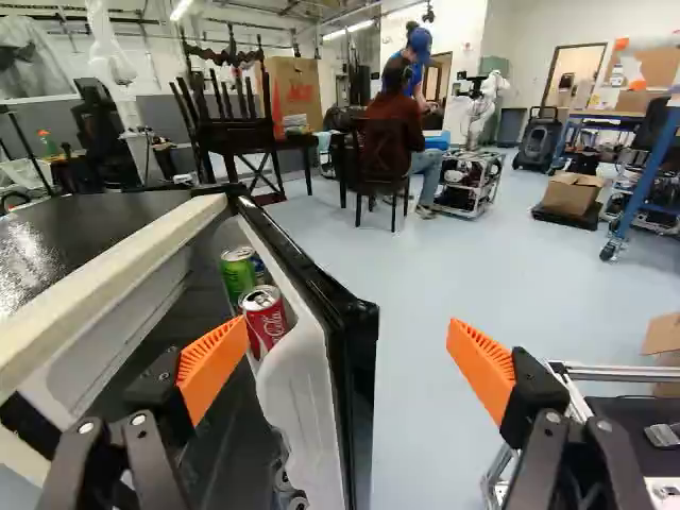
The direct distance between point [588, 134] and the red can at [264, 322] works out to 17.3 feet.
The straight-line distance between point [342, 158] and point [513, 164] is 11.2 feet.
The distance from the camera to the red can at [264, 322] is 1.0 feet.
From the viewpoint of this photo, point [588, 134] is 11.9 feet away.
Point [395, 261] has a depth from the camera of 6.0 feet.
